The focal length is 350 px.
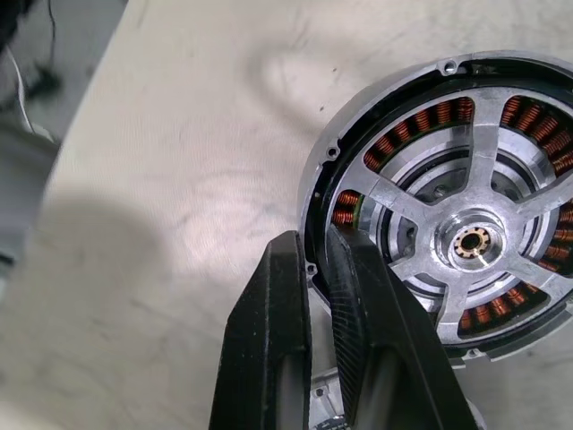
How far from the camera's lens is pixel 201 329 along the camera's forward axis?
15.7 centimetres

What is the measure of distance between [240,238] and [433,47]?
0.384ft

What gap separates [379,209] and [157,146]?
100 mm

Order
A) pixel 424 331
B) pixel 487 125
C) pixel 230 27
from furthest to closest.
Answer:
pixel 230 27
pixel 487 125
pixel 424 331

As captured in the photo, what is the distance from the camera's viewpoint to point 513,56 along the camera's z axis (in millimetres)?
93

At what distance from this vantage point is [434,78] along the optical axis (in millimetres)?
99

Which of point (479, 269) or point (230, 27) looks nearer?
point (479, 269)

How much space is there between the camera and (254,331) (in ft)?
0.20

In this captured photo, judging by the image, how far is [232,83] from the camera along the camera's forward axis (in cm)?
15.1

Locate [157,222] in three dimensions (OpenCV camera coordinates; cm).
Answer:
(-5.7, 0.3, 15.8)

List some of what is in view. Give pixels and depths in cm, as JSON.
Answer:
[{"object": "motor housing", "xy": [393, 152], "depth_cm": 10.6}, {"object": "spoked rotor", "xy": [466, 243], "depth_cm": 10.4}]

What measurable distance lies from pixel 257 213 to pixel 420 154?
7.4 cm

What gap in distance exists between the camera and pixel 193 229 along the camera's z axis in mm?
157

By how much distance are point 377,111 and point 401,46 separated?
2.63 inches

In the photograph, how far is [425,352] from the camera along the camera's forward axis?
59mm

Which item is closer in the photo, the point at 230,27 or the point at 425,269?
the point at 425,269

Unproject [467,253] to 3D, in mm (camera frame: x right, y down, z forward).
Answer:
(54, 11, 103)

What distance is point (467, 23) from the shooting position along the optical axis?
14.9 cm
